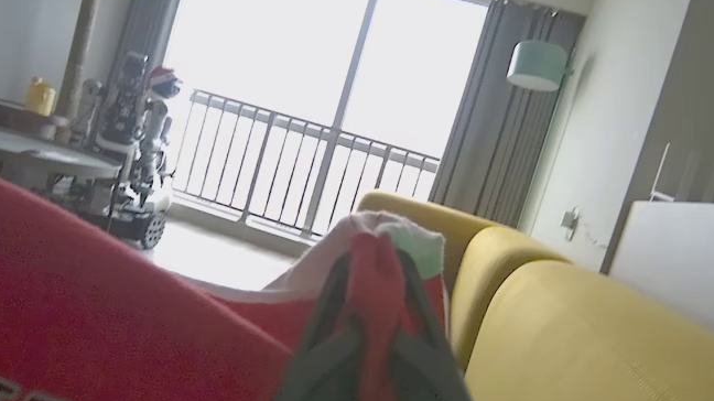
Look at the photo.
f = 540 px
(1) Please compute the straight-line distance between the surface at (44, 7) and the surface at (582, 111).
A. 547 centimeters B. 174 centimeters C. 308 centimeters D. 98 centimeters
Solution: C. 308 centimeters
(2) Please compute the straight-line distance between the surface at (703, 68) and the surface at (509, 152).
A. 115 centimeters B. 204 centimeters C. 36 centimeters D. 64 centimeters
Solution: B. 204 centimeters
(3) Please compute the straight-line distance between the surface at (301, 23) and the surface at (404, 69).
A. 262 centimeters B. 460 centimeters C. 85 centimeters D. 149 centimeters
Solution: C. 85 centimeters
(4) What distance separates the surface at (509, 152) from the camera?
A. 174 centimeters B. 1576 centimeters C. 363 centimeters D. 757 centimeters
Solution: C. 363 centimeters
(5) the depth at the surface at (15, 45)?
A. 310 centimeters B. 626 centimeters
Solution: A. 310 centimeters
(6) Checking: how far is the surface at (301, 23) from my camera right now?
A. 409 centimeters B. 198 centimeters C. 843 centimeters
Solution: A. 409 centimeters
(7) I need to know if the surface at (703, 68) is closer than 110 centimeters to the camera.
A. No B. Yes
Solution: A. No
